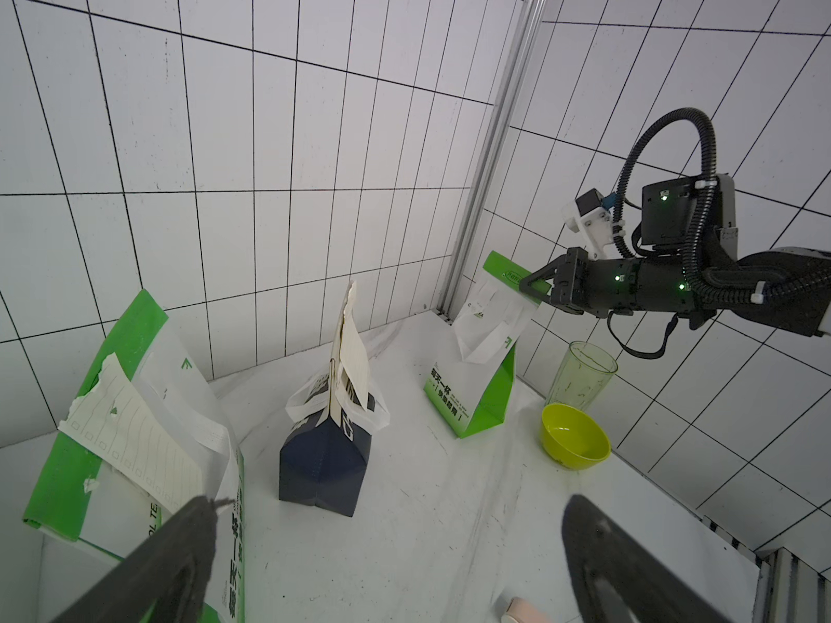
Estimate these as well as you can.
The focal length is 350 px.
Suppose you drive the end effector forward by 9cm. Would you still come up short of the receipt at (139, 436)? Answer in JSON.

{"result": true}

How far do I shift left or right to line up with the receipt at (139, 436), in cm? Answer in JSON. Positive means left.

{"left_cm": 17.5}

